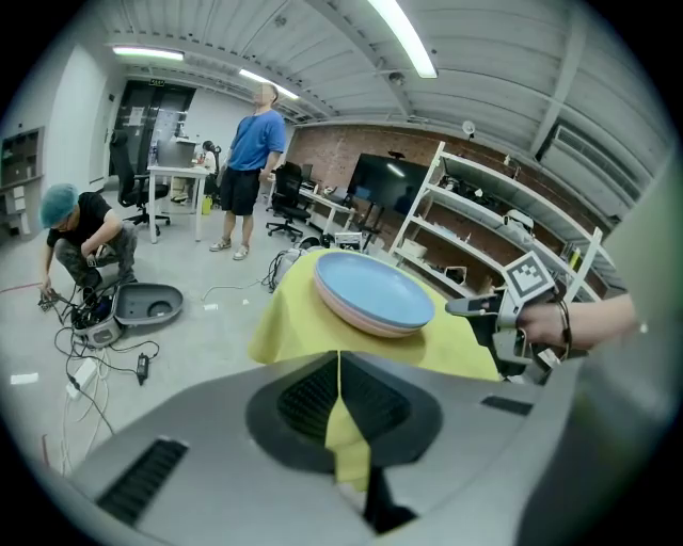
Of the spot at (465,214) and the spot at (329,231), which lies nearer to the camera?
The spot at (465,214)

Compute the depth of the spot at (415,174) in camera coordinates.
180 cm

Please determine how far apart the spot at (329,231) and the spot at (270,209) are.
171 cm

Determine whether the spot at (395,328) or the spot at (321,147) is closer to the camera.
The spot at (395,328)

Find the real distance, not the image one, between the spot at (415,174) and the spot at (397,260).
130 cm

